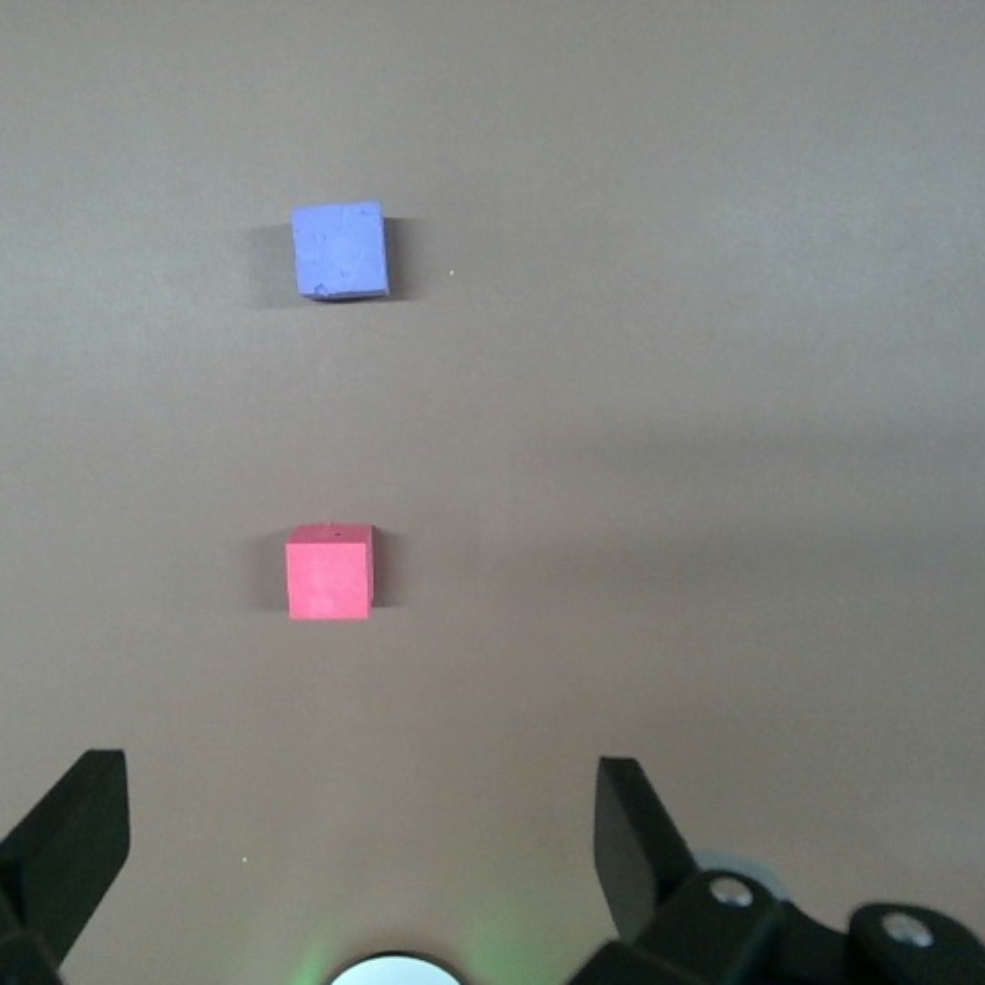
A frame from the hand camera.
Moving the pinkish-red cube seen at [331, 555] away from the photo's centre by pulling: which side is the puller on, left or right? left
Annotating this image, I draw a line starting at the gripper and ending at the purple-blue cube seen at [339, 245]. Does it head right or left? left
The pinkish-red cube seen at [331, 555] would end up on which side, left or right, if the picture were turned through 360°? left
